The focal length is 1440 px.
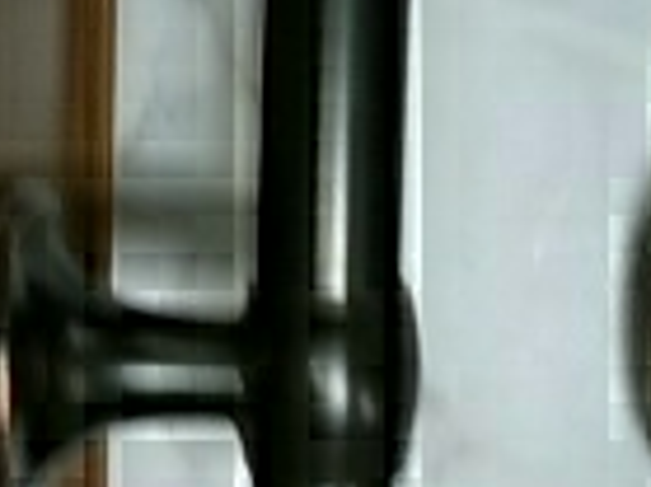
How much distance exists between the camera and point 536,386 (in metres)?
0.296

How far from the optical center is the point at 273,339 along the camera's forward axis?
8.29 inches

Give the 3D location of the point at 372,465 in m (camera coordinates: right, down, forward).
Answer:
(0.006, 0.032, 0.213)

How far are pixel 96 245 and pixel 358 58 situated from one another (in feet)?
0.319

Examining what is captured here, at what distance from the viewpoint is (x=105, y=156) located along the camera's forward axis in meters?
0.284

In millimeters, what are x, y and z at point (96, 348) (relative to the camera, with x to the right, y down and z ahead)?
(-33, 15, 208)

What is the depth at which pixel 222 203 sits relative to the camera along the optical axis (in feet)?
0.950

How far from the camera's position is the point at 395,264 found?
0.213 metres

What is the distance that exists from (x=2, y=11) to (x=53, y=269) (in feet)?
0.131

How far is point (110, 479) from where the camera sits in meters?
0.297

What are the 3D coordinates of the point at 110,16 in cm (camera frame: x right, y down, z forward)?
(-4.2, -4.4, 27.8)

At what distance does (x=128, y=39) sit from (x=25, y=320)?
0.098 meters

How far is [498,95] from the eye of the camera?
0.287 m

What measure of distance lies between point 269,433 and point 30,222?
4.6cm

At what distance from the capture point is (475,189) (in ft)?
0.952

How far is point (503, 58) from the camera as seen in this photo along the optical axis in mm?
286

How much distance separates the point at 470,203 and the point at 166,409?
3.87 inches
